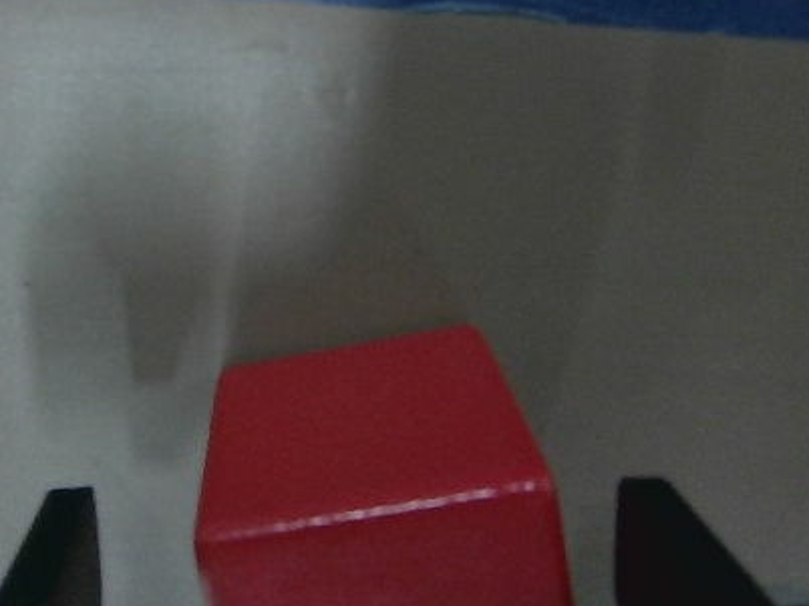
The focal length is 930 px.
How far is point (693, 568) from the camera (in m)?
0.112
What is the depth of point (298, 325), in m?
0.164
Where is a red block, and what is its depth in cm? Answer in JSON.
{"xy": [379, 516], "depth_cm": 12.2}
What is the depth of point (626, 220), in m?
0.160
